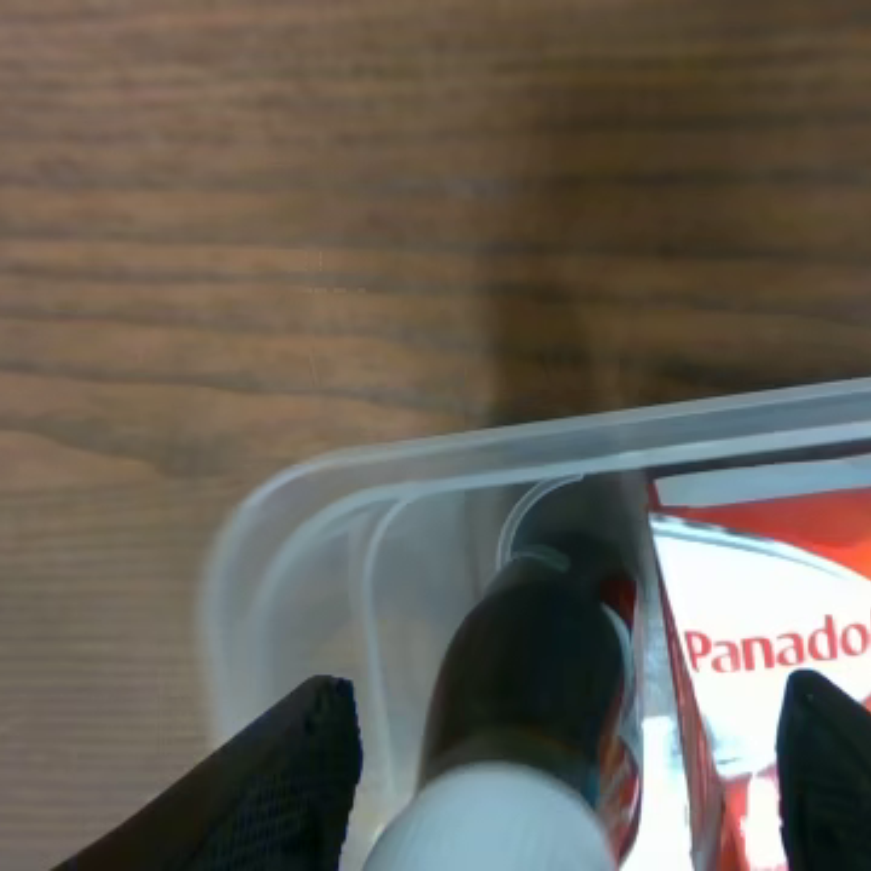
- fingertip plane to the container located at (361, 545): 8.9 cm.
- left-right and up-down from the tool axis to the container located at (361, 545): Left: 4.5 cm / down: 3.5 cm.
